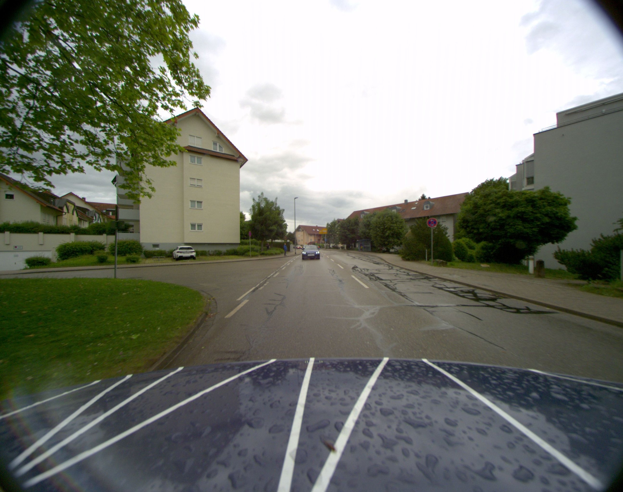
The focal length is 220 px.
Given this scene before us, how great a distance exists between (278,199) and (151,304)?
32458 mm

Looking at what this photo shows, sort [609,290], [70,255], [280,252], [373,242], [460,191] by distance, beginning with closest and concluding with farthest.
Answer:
[609,290] → [70,255] → [280,252] → [373,242] → [460,191]

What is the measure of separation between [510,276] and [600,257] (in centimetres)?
259

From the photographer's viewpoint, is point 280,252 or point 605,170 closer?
point 605,170

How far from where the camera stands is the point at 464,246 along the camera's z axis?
2685cm

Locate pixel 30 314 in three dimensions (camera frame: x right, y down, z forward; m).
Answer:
(-5.33, 1.24, 4.13)

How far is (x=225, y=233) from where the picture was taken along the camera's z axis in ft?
95.5

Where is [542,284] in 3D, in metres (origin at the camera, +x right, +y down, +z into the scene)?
(7.92, 1.25, 7.54)

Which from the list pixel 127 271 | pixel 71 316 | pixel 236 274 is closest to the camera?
pixel 71 316

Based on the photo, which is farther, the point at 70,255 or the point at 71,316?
the point at 70,255

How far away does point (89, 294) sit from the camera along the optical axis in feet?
17.8

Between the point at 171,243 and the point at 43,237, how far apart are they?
1241 cm

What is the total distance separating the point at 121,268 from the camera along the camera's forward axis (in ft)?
53.2

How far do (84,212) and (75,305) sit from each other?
71.3m

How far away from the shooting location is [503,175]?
36.8 metres

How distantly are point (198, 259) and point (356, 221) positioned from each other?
137 ft

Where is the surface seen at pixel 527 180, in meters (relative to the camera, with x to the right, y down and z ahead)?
(21.60, -6.84, 22.03)

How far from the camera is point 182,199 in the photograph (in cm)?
2759

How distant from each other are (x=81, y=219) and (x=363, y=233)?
62.9 m

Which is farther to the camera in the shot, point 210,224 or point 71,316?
point 210,224

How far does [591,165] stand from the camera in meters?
16.5

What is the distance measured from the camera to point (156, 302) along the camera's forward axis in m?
5.69

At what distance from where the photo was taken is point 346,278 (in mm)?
9881
